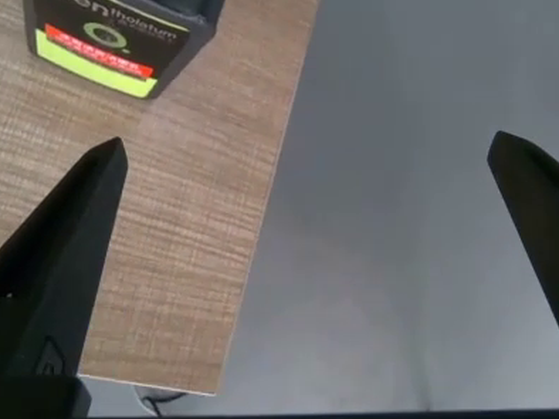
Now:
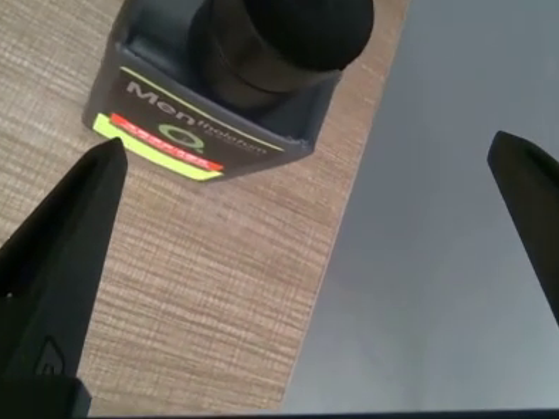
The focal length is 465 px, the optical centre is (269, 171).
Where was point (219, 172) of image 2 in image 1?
[153, 79]
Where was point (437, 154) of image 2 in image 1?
[416, 108]
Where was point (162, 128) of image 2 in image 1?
[87, 29]
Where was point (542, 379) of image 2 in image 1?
[537, 318]
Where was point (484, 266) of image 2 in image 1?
[471, 214]
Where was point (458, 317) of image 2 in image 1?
[450, 265]
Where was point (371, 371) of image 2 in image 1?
[369, 323]
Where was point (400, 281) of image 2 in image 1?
[390, 236]
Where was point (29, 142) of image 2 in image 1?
out of view
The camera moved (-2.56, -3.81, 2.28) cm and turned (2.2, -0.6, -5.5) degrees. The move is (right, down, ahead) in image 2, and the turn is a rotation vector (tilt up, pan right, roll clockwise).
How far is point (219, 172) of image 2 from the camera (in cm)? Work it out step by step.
Match in image 1: (153, 79)
Lens distortion: small
With the camera's turn undone = (153, 79) rotated by (-2.2, 0.6, 5.5) degrees = (167, 87)
Parallax in y = 87 - 172 = -85 px
Pixels from centre = 87 - 171 = -84 px
Depth = (focal length * move down - pixels from centre * move ahead) / parallax = (465 * (-3.81) - (-84) * 2.28) / (-85) = (-1771.65 - (-191.52)) / (-85) = -1580.13 / (-85) = 18.6 cm
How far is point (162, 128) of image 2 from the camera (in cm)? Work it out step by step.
Match in image 1: (87, 29)
Lens distortion: small
With the camera's turn undone = (87, 29) rotated by (-2.2, 0.6, 5.5) degrees = (108, 33)
Parallax in y = 33 - 128 = -95 px
Pixels from centre = 33 - 171 = -138 px
Depth = (focal length * move down - pixels from centre * move ahead) / parallax = (465 * (-3.81) - (-138) * 2.28) / (-95) = (-1771.65 - (-314.64)) / (-95) = -1457.01 / (-95) = 15.3 cm
